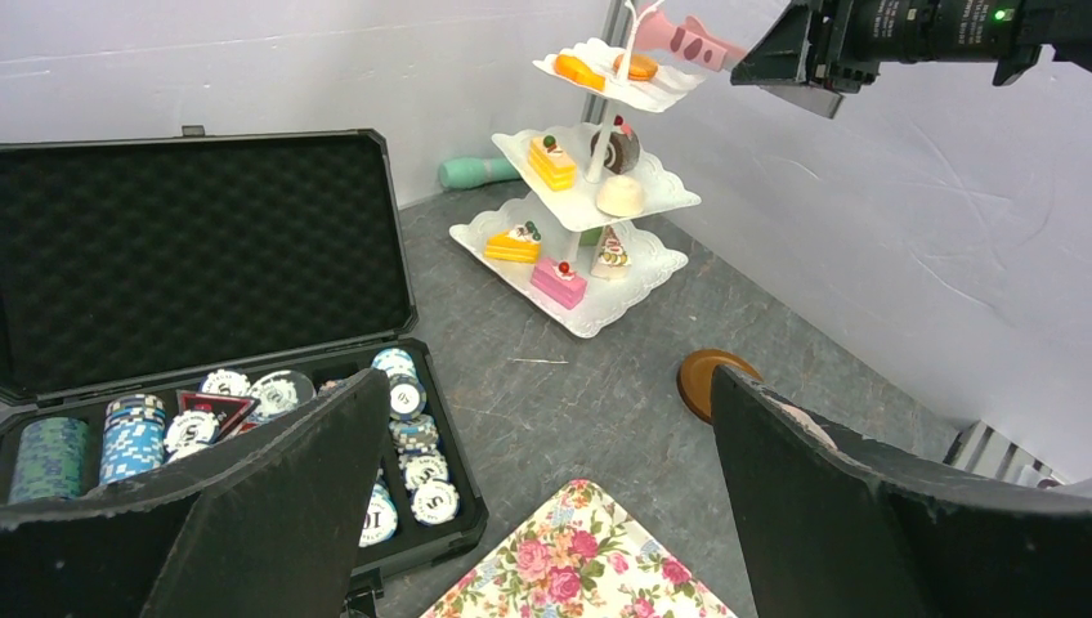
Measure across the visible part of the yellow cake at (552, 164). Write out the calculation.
True size ≈ 7.2 cm
Edge pixels: (532, 139), (571, 187)
Apparent size = √((571 − 532)² + (187 − 139)²) = 62 px
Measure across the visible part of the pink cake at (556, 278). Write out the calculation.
True size ≈ 7.1 cm
Edge pixels: (536, 264), (582, 296)
Apparent size = √((582 − 536)² + (296 − 264)²) = 56 px
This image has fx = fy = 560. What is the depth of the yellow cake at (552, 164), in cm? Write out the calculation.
Distance from the camera = focal length × true size / apparent size = 560 × 7.2 / 62 = 65.0 cm
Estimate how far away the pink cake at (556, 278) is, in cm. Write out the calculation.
Distance from the camera = focal length × true size / apparent size = 560 × 7.1 / 56 = 71.0 cm
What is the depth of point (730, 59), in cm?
51.2
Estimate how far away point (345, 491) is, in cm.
11.4
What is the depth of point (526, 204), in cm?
78.5
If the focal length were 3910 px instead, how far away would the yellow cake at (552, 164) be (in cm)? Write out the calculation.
Distance from the camera = focal length × true size / apparent size = 3910 × 7.2 / 62 = 454.1 cm
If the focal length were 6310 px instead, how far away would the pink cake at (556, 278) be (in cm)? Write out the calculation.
Distance from the camera = focal length × true size / apparent size = 6310 × 7.1 / 56 = 800.0 cm
